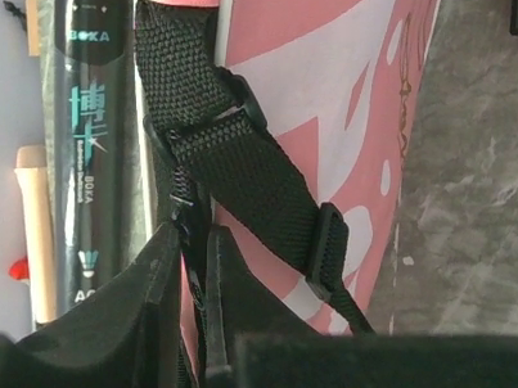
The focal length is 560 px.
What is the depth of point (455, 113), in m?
0.313
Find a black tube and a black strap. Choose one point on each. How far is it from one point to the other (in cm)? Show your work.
Black tube: pixel (90, 10), depth ~ 49.9 cm
Black strap: pixel (215, 140), depth ~ 11.8 cm
Difference across the image ~ 17.3 cm
Depth difference = 49.9 - 11.8 = 38.1 cm
Total distance = sqrt(difference across the image**2 + depth difference**2) = sqrt(17.3**2 + 38.1**2) = 41.8 cm
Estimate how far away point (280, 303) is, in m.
0.087
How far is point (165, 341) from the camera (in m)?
0.093
